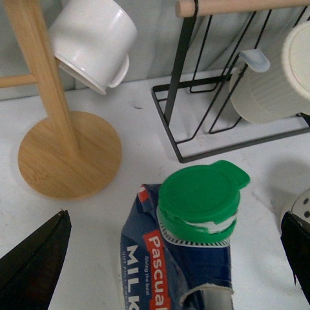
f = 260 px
### What's the spatial distance between the point at x=190, y=78 and the green cap near x=199, y=197? A rough figure will do. Write numbers in words.
Thirty-five centimetres

### Estimate depth: the green cap near x=199, y=197. A rough figure will do. Write numbers in words.
Ten centimetres

### What distance is the point at x=205, y=285 from the camera at? A rough figure will do. Write numbers in words.
Eight centimetres

### How far off is the point at x=173, y=186 from whoever took this picture? A rough figure will do. Write numbers in words.
Ten centimetres

### Judge whether the point at x=150, y=204 lies more than 10 centimetres away from the camera.
Yes

